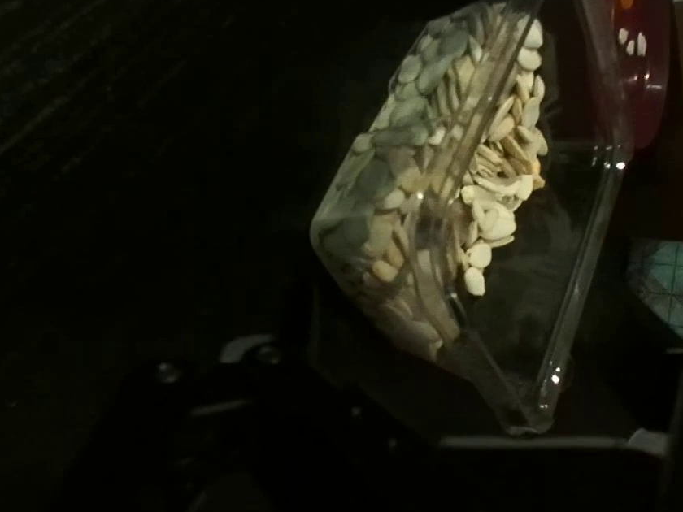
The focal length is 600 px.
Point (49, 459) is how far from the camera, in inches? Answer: 6.4
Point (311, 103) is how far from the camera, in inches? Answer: 9.1
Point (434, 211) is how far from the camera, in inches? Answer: 8.3
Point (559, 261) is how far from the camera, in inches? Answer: 11.5
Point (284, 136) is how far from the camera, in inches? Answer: 8.7
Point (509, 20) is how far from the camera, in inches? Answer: 8.9
